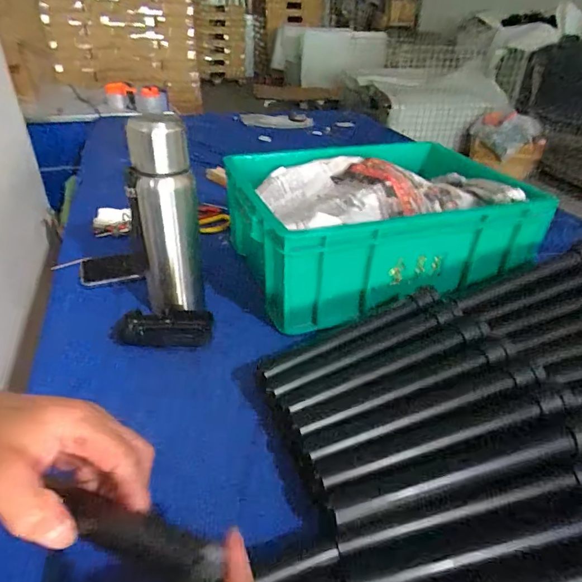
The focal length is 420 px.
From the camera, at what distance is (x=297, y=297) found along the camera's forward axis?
50.9 centimetres

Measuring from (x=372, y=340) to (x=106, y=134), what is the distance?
4.678ft

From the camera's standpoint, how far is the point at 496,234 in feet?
1.82

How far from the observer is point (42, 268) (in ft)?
4.30

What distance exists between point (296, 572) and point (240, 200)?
45.9 centimetres

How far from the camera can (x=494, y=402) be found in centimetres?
38.6

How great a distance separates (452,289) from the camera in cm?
59.2

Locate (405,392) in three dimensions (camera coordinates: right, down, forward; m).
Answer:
(0.108, 0.096, 0.400)

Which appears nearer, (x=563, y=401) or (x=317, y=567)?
(x=317, y=567)

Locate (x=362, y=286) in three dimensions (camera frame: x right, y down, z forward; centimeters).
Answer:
(9.0, -0.6, 53.2)

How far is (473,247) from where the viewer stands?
1.831 feet

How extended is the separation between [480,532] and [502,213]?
374mm

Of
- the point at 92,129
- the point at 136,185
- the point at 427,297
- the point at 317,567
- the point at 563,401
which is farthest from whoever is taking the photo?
the point at 92,129

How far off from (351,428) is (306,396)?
0.174 feet

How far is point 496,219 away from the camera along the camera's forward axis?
53.6 cm

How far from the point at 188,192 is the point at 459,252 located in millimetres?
354

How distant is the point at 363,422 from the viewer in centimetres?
37.4

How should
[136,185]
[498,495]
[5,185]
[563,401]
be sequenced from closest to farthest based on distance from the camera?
[498,495] < [563,401] < [136,185] < [5,185]

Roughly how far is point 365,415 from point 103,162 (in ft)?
4.93

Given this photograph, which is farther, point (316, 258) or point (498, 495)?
point (316, 258)

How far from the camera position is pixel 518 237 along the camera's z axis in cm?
57.4

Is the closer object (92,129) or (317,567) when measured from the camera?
(317,567)

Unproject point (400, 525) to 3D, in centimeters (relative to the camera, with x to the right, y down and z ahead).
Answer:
(8.2, 17.7, 31.8)
